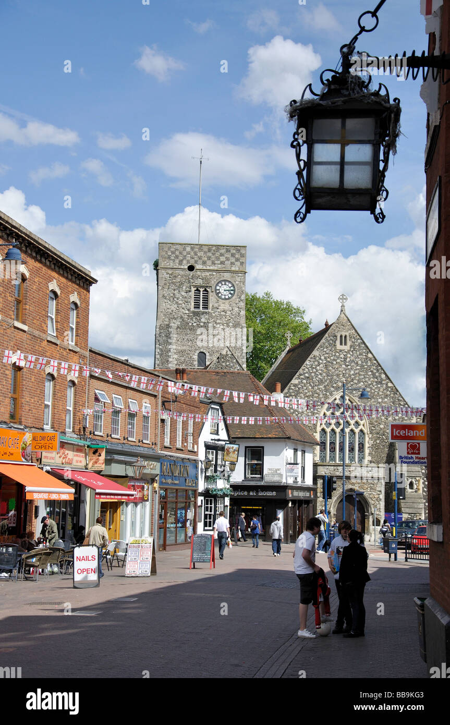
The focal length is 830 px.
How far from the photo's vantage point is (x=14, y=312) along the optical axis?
2428 centimetres

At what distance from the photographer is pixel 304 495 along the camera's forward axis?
5094cm

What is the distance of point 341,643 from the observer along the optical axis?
11.6 m

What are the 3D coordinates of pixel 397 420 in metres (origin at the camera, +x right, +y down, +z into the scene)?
(11.76, 3.96, 56.22)

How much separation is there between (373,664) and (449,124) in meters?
6.17

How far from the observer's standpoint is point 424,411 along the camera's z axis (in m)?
44.0

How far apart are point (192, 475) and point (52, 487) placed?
19.1 metres

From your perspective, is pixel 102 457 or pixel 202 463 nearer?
pixel 102 457

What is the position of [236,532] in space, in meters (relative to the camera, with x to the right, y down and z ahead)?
(0.64, 9.08, 44.16)

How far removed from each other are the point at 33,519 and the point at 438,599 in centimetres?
1805

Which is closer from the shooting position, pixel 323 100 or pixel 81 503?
pixel 323 100

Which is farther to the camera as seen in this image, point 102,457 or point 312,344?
point 312,344

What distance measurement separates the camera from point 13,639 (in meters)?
11.2

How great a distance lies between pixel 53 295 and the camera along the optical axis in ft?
89.6

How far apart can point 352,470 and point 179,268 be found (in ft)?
90.3

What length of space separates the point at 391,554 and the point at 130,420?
12031 mm

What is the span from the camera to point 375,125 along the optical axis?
6.34m

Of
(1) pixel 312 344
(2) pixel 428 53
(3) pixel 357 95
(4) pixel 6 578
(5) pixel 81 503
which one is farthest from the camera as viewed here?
(1) pixel 312 344

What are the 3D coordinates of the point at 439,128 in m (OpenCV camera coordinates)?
(2.30, -2.51, 8.85)

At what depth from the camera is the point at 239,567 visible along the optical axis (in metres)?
26.5

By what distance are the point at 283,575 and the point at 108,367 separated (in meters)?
11.4

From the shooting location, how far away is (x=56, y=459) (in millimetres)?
25094

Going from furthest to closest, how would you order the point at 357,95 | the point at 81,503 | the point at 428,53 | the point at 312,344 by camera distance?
the point at 312,344 > the point at 81,503 > the point at 428,53 > the point at 357,95
